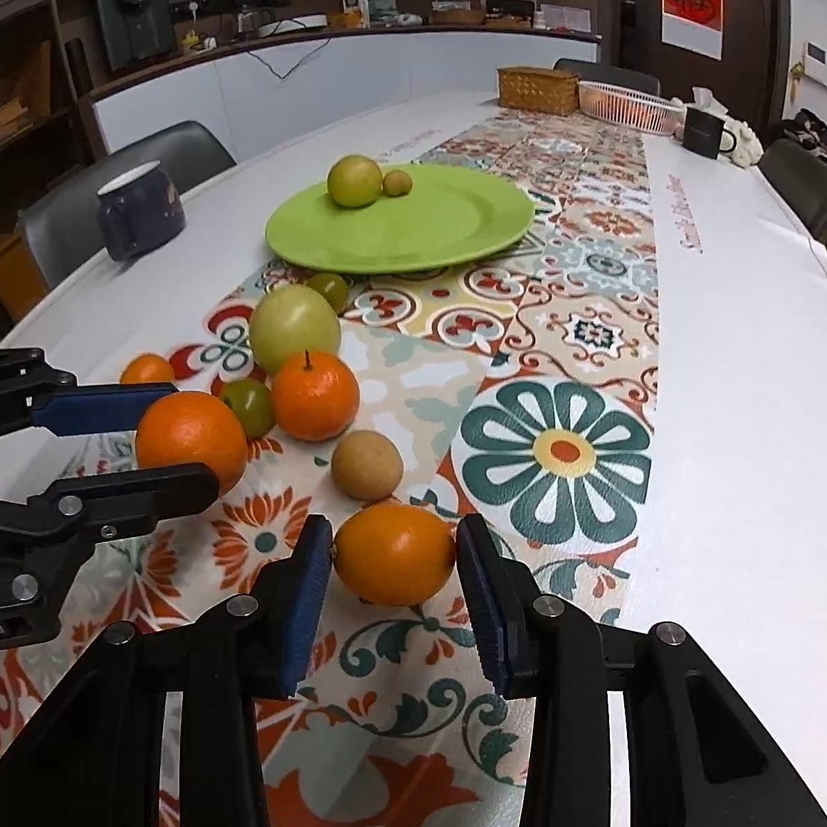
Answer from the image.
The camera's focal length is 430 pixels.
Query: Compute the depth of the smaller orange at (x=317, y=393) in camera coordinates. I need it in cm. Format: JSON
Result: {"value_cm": 17.3}
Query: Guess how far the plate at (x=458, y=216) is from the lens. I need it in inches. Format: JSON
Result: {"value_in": 12.7}
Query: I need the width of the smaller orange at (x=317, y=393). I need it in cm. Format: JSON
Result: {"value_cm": 3.8}
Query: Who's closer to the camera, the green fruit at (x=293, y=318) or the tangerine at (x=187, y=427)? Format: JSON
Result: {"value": "tangerine"}
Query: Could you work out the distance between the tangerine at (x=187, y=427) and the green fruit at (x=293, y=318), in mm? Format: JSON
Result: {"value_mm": 89}
